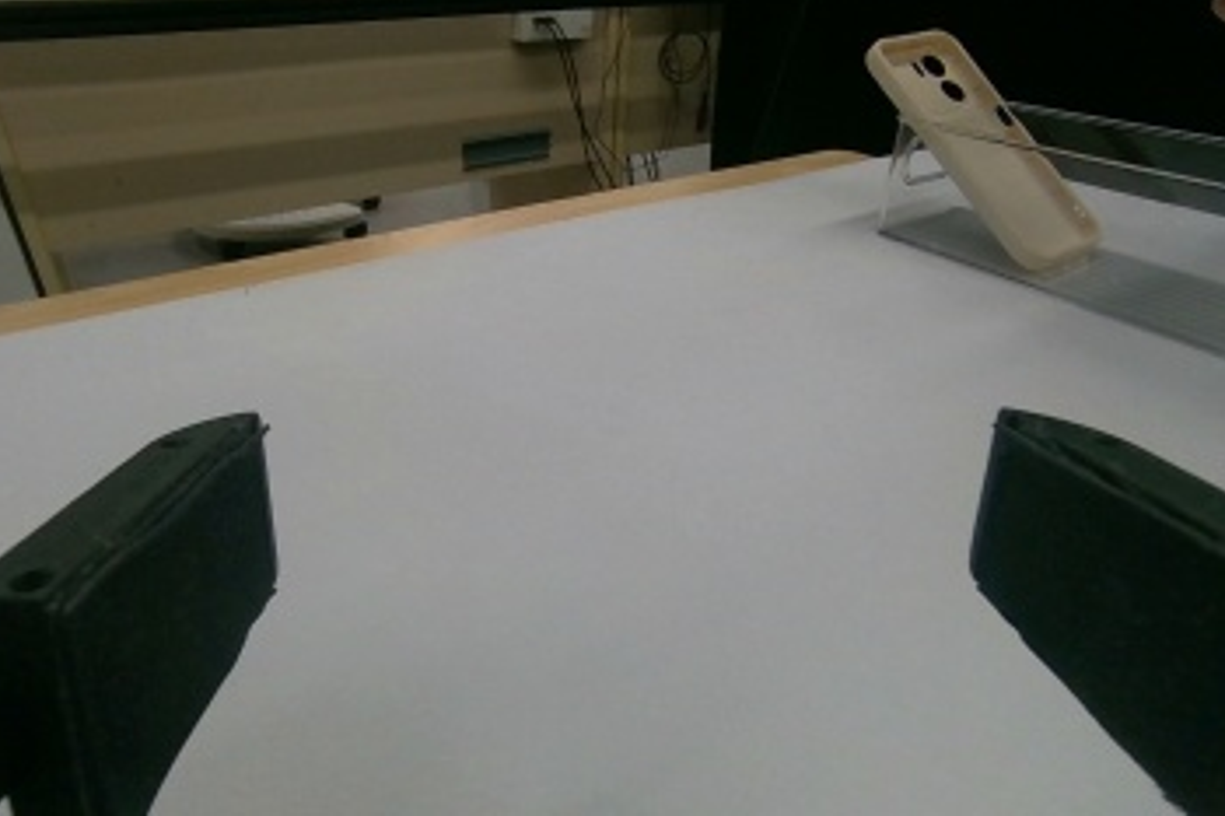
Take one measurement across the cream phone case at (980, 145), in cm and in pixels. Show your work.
Actual span ≈ 17.3 cm
Edges: (896, 36), (1070, 260)
Span in pixels = √((1070 - 896)² + (260 - 36)²) = 284 px
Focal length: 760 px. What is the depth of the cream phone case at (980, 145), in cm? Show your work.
Depth = focal length · actual span / span in pixels = 760 · 17.3 / 284 = 46.3 cm
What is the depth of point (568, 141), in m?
1.682
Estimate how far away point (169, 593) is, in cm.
6.9
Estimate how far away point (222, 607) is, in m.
0.079
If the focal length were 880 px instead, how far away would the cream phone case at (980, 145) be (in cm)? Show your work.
Depth = focal length · actual span / span in pixels = 880 · 17.3 / 284 = 53.6 cm
